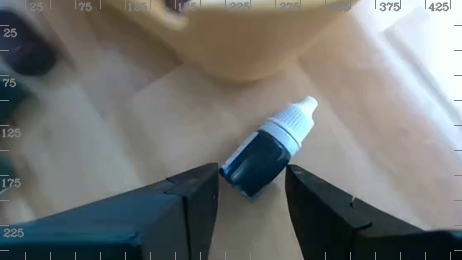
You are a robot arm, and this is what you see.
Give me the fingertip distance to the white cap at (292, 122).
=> Around 0.025 m, I'd say.
